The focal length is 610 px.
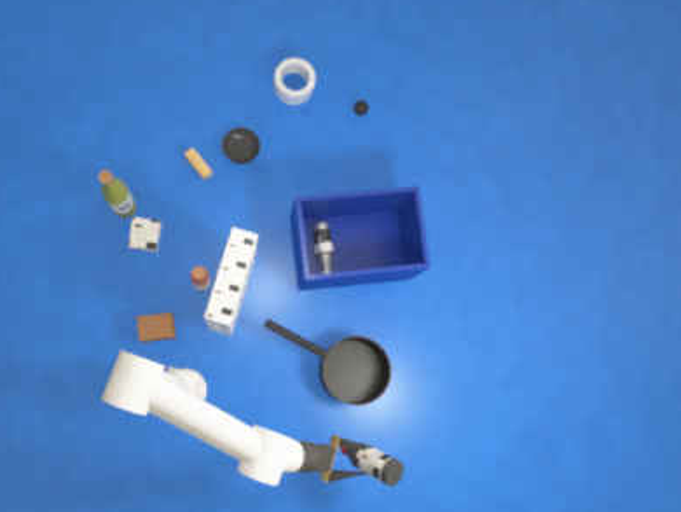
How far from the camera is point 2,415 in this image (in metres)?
1.387

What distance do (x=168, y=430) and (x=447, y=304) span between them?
0.795 metres

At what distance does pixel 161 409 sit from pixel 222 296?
34.0 cm

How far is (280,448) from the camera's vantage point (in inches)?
41.95

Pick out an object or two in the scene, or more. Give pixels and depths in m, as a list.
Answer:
- pot [348,366]: 1.554 m
- box [145,235]: 1.510 m

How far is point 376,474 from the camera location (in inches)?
49.43

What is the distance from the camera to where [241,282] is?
1275 mm

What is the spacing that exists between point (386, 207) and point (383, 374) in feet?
1.422

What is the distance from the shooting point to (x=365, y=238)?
5.361ft

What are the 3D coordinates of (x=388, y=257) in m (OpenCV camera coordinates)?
(0.124, 0.006, 1.633)

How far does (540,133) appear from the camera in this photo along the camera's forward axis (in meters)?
1.783

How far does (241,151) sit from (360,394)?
2.335 ft

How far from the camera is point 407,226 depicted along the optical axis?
1.582 m

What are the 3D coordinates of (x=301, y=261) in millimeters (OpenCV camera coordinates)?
(-95, 13, 1455)

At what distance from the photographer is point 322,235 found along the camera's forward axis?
1568 mm
